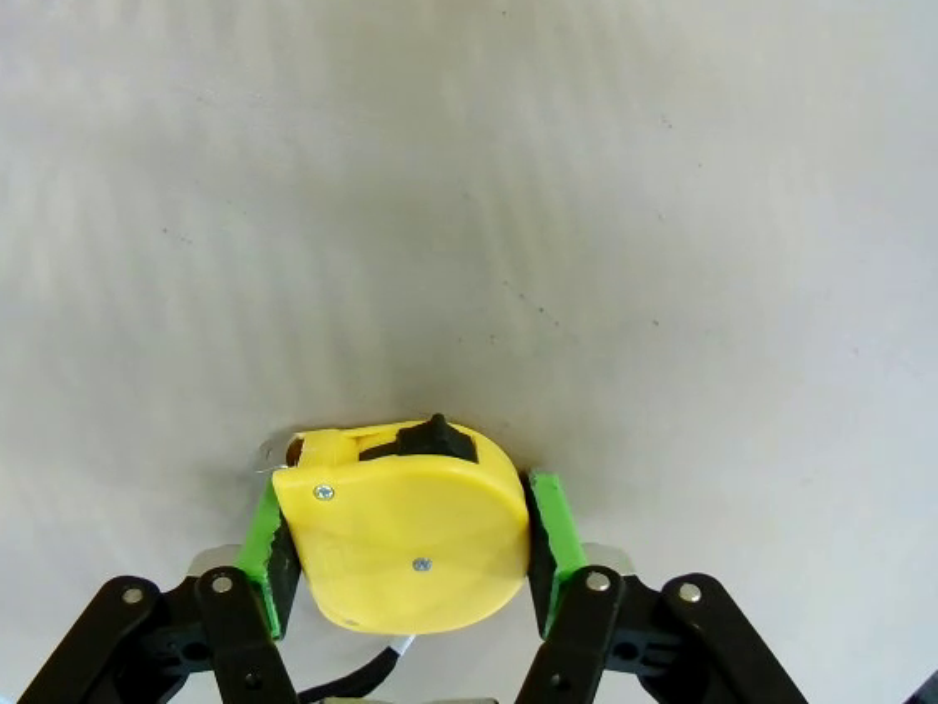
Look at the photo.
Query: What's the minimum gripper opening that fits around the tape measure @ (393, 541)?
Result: ~5.0 centimeters
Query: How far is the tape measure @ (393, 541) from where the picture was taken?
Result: ~12.3 centimeters
